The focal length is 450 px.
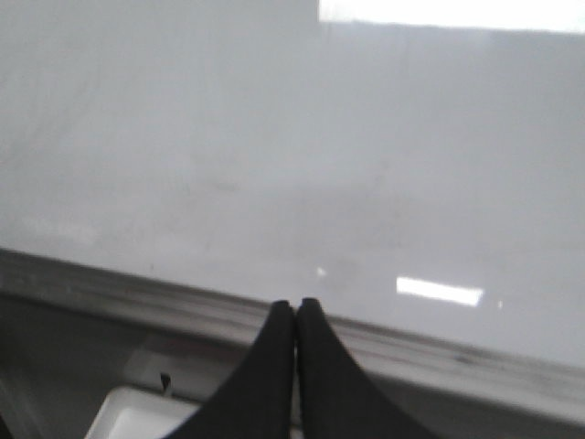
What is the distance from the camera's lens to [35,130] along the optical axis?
0.213 metres

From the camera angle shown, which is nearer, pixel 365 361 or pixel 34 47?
pixel 365 361

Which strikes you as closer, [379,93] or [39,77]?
[379,93]

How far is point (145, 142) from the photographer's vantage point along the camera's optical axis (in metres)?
0.204

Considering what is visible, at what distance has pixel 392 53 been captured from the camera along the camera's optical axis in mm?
188

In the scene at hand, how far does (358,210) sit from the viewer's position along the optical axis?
0.186 metres

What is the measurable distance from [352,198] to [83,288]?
0.124 meters

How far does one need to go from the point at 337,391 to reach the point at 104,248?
0.158 meters

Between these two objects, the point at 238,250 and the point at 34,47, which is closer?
the point at 238,250

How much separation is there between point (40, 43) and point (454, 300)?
0.726 ft

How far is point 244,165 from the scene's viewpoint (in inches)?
7.70

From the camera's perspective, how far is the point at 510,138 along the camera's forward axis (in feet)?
0.584

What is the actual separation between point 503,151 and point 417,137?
0.033 m

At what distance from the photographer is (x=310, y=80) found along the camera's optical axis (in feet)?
0.634

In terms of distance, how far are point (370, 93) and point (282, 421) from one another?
0.146 metres

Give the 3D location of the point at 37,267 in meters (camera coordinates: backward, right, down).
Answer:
(-0.206, -0.118, 0.026)

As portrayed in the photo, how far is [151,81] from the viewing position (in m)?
0.206

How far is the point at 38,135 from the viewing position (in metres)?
0.213

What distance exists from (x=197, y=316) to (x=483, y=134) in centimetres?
13.9

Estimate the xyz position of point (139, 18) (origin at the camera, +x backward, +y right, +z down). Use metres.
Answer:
(-0.209, -0.072, -0.088)

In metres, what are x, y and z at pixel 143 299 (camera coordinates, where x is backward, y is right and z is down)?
(-0.194, -0.066, 0.039)
